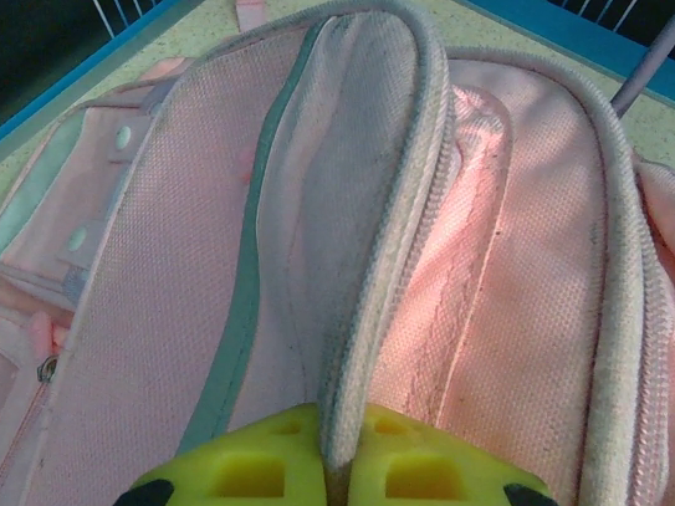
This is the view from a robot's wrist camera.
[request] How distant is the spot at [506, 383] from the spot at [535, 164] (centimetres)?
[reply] about 5.0 cm
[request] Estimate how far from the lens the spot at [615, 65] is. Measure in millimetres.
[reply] about 446 mm
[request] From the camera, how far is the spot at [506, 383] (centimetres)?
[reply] about 9.5 cm
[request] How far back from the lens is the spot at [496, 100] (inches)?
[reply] about 4.8 in
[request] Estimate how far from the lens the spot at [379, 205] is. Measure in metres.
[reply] about 0.085 m
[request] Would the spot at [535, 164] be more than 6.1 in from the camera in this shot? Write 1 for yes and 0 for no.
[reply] 0
